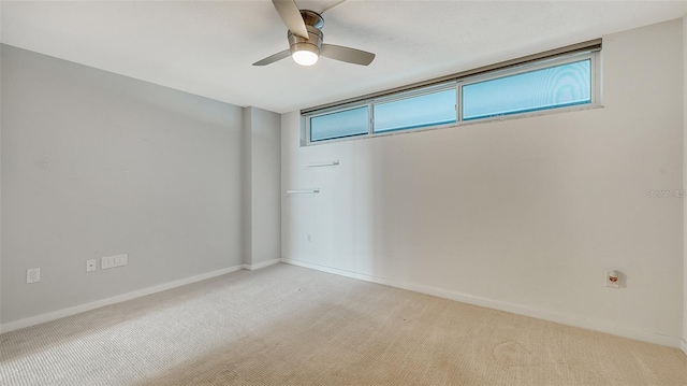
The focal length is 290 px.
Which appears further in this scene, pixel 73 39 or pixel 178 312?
pixel 178 312

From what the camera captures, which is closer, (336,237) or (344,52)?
(344,52)

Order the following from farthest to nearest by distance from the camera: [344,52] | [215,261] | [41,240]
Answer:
[215,261] > [41,240] > [344,52]

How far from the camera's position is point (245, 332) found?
2326mm

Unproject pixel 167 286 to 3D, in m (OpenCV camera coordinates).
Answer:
(-2.01, 1.07, 3.33)

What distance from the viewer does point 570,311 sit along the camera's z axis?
2.41 m

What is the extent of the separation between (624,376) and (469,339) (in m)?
0.87

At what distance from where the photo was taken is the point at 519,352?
2033 millimetres

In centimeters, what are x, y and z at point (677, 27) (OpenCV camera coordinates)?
(235, -116, 204)

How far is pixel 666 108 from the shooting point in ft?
6.81

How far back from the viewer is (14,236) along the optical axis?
2.37 m

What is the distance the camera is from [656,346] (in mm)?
2074

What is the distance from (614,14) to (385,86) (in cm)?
191

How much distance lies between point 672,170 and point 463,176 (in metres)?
1.41

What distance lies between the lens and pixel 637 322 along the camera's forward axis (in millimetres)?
2180

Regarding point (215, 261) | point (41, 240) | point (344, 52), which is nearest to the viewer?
point (344, 52)

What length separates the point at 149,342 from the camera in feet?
7.14

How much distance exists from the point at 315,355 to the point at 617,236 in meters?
2.45

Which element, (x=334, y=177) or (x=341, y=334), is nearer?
(x=341, y=334)

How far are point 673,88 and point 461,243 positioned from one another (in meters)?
1.90

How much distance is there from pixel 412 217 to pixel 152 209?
9.43ft

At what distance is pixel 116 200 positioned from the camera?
2938 mm

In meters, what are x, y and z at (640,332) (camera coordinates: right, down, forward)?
(2.20, 1.04, 2.16)
